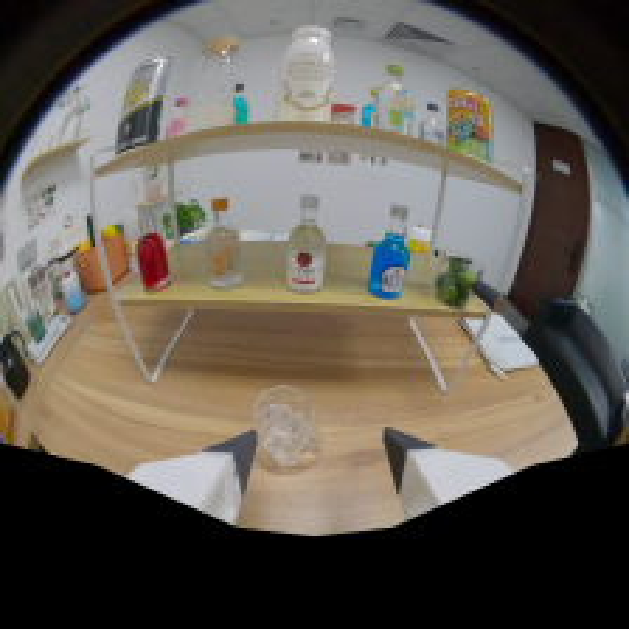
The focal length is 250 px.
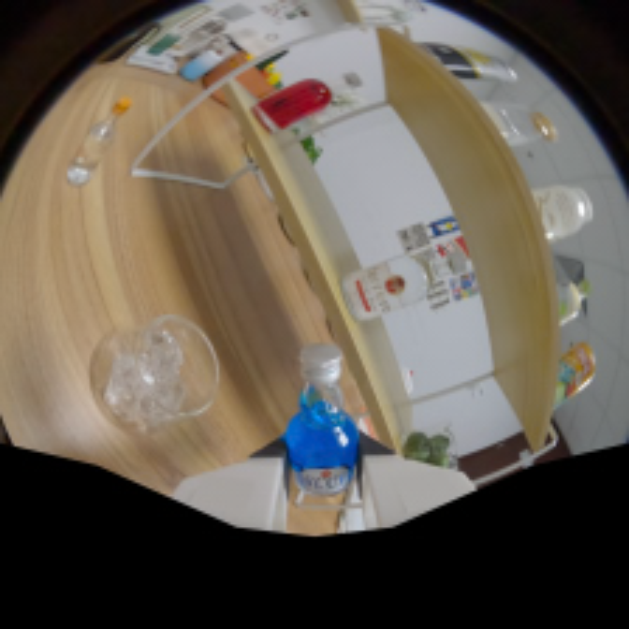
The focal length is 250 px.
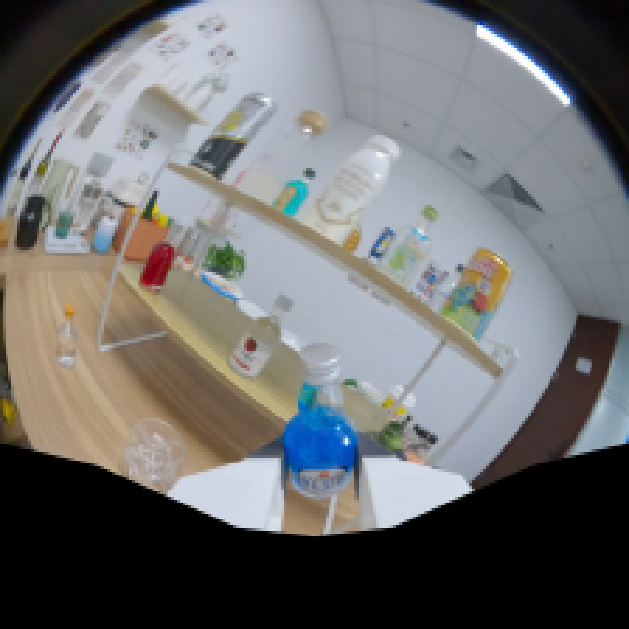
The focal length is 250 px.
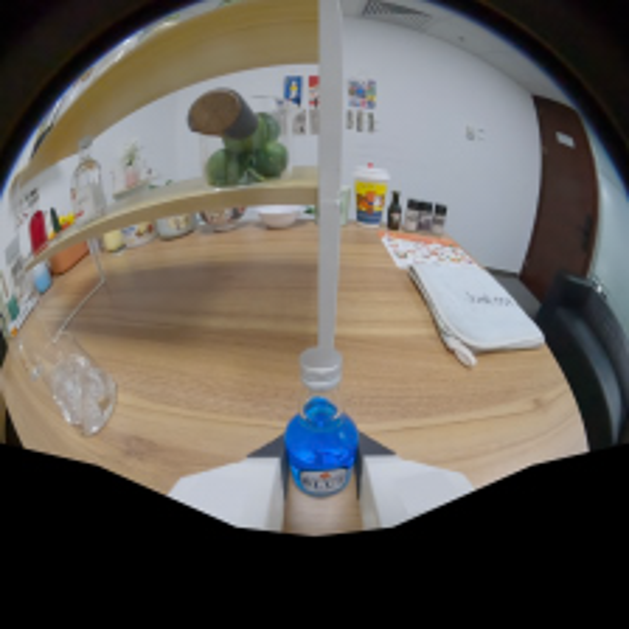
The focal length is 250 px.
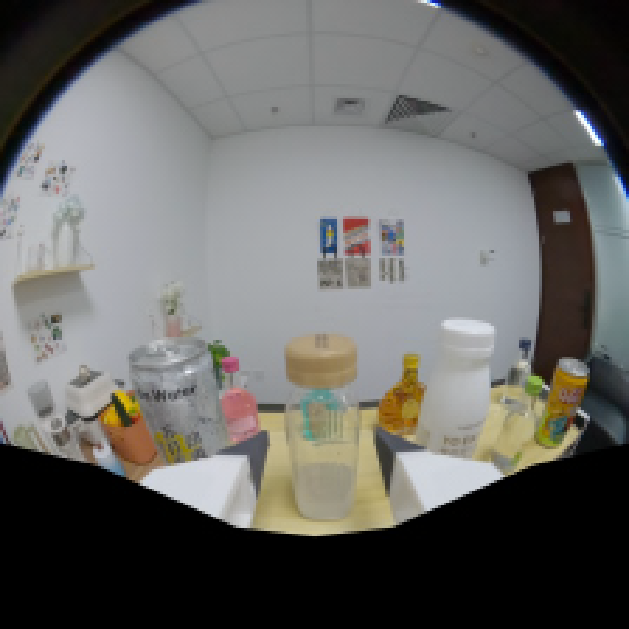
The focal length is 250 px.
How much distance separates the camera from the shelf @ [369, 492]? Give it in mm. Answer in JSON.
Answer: {"value_mm": 168}
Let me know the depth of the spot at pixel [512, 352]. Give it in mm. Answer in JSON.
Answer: {"value_mm": 2064}
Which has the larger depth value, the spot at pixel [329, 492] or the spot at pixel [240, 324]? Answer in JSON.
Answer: {"value": "spot at pixel [240, 324]"}
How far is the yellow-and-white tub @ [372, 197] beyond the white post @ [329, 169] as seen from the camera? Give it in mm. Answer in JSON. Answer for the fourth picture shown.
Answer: {"value_mm": 398}
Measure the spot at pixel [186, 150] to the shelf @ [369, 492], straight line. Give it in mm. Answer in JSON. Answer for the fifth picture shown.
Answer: {"value_mm": 2049}
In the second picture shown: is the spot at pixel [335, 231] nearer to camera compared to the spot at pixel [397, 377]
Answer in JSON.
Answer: {"value": true}
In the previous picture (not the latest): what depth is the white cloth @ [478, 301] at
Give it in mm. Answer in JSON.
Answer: {"value_mm": 283}
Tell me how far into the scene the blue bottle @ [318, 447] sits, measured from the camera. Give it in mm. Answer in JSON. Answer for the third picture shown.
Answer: {"value_mm": 96}
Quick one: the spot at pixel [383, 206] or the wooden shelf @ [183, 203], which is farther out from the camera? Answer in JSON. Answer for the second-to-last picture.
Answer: {"value": "spot at pixel [383, 206]"}
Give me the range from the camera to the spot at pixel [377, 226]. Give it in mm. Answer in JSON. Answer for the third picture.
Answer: {"value_mm": 1949}
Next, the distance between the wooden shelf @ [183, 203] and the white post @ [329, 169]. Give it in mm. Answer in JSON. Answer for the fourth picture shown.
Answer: {"value_mm": 86}
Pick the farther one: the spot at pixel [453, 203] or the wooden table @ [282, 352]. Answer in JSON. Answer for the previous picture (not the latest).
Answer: {"value": "spot at pixel [453, 203]"}
